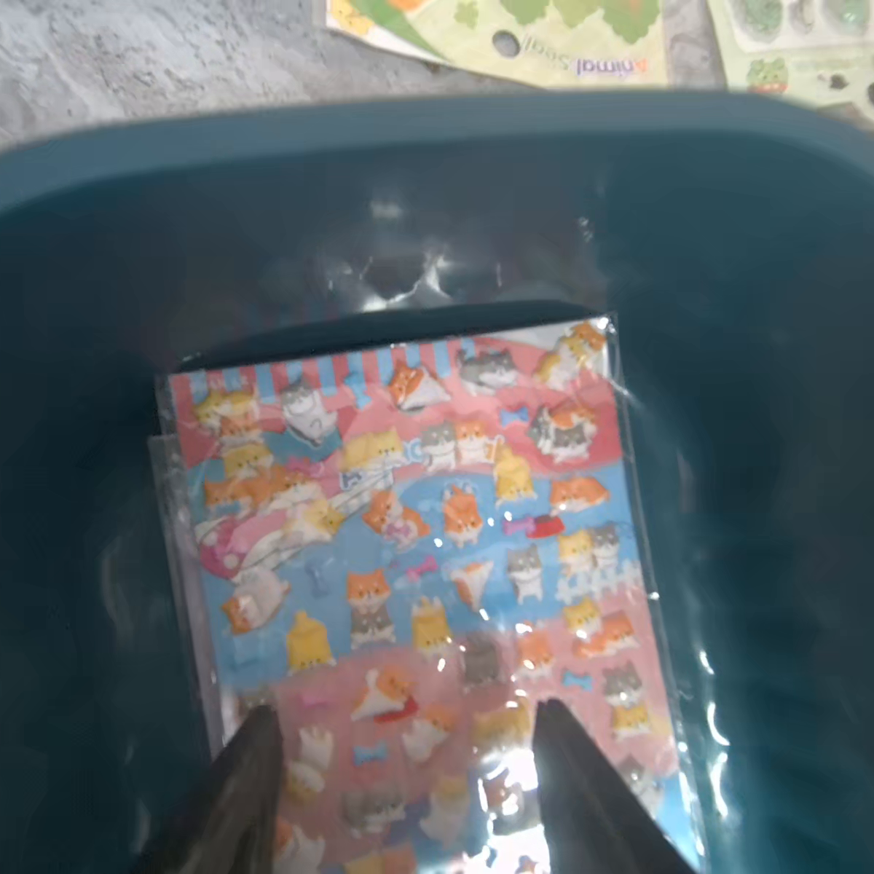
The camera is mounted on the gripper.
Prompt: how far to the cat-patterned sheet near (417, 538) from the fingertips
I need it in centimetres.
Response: About 3.5 cm straight-line.

